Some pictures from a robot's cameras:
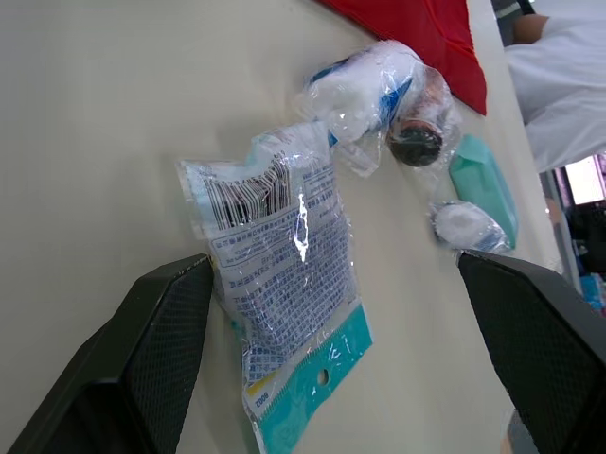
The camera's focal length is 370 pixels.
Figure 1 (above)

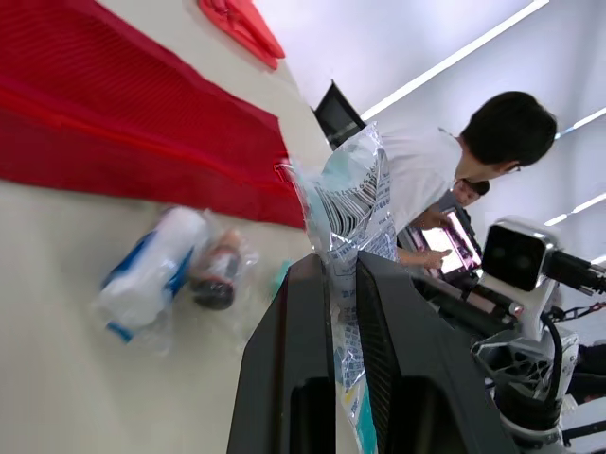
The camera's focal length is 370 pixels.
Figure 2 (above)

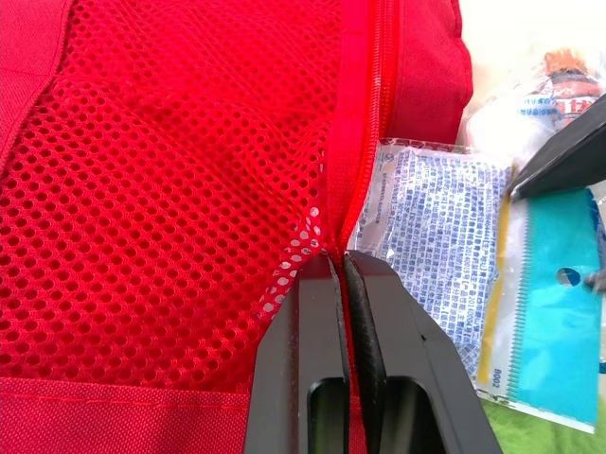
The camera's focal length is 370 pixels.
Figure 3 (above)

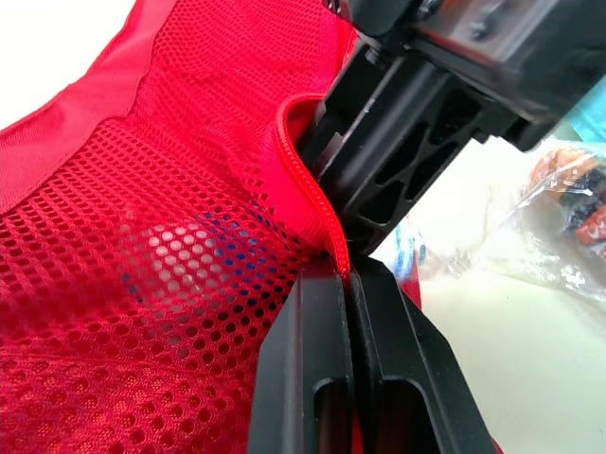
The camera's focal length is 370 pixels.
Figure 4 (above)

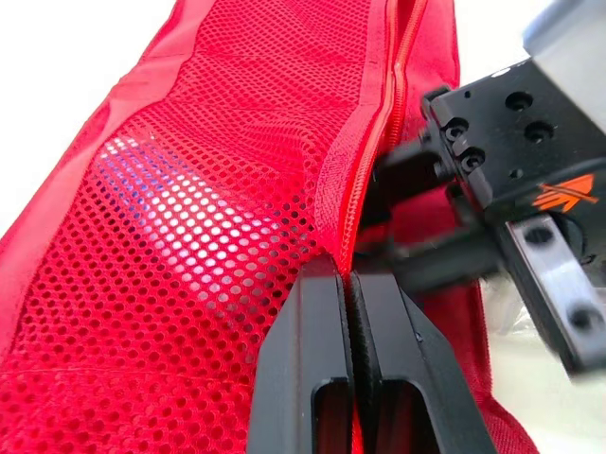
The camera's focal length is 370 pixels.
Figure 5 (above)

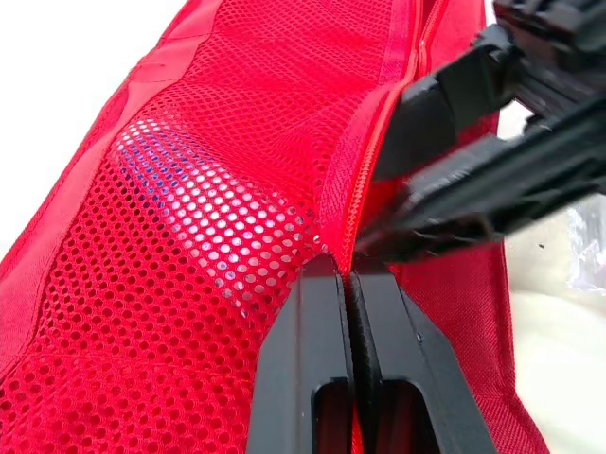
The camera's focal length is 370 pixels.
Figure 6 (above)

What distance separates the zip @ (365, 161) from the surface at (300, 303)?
I get 4.6 cm.
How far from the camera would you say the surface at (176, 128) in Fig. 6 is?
The camera is 15.2 cm from the surface at (176, 128) in Fig. 6.
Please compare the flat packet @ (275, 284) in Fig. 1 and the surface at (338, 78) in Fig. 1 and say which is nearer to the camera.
It looks like the flat packet @ (275, 284) in Fig. 1 is nearer.
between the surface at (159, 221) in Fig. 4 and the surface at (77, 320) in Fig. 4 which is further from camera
Farther: the surface at (159, 221) in Fig. 4
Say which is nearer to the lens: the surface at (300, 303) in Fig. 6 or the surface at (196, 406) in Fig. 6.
The surface at (300, 303) in Fig. 6 is in front.
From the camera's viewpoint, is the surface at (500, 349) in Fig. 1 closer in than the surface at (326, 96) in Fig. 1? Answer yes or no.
Yes
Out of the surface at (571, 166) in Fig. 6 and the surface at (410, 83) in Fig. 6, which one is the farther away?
It would be the surface at (410, 83) in Fig. 6.
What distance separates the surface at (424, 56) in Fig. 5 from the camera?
Around 18.0 cm.
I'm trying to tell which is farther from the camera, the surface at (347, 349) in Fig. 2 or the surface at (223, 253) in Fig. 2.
The surface at (223, 253) in Fig. 2 is the more distant one.
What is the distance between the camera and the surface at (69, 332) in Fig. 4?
About 9.0 cm.
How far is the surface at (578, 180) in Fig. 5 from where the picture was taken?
8.6 cm.
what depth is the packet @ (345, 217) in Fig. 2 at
That's 9.8 cm.
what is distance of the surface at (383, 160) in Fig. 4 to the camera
8.2 cm, roughly.
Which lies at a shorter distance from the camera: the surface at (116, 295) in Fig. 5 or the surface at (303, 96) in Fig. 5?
It looks like the surface at (116, 295) in Fig. 5 is nearer.
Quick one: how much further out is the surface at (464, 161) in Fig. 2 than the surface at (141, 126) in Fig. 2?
It's 73.8 cm deeper.
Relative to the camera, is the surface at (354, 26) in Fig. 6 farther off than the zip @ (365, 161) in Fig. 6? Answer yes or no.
Yes
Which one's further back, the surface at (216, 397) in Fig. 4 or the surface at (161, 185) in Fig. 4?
The surface at (161, 185) in Fig. 4.
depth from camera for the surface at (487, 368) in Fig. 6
It's 11.9 cm away.
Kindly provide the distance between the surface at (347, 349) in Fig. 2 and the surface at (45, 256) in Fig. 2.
They're about 15.9 cm apart.
